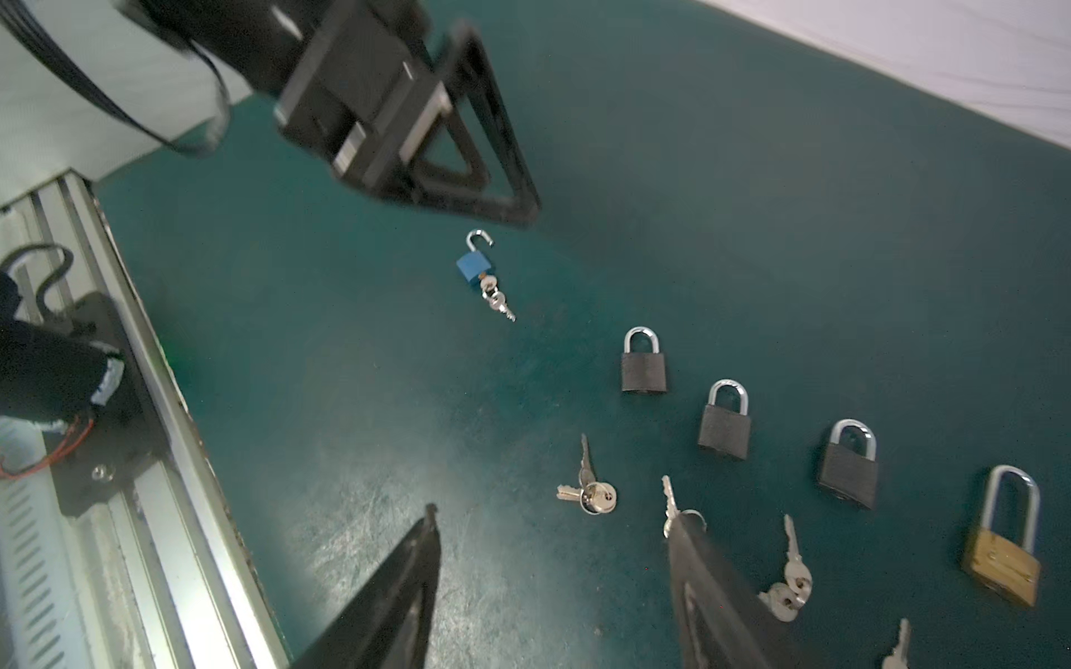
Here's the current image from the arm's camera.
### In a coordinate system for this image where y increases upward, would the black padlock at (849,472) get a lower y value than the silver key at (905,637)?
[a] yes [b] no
[b] no

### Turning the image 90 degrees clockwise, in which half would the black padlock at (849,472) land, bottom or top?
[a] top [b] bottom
[b] bottom

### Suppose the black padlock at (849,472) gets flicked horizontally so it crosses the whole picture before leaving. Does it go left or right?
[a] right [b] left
[b] left

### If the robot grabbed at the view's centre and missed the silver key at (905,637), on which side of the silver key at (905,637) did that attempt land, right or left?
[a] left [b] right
[a] left

